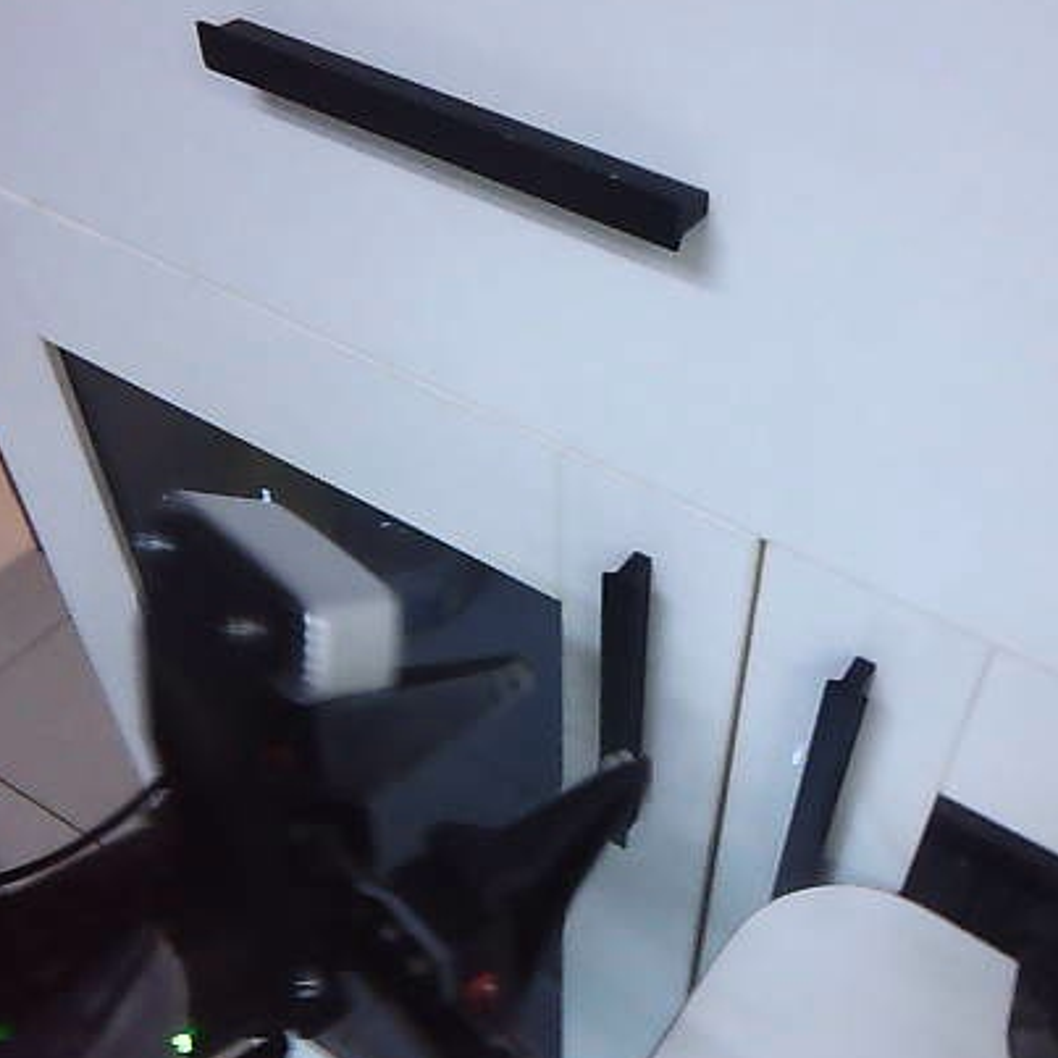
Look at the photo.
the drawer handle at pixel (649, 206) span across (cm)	1.5
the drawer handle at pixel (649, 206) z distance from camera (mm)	270
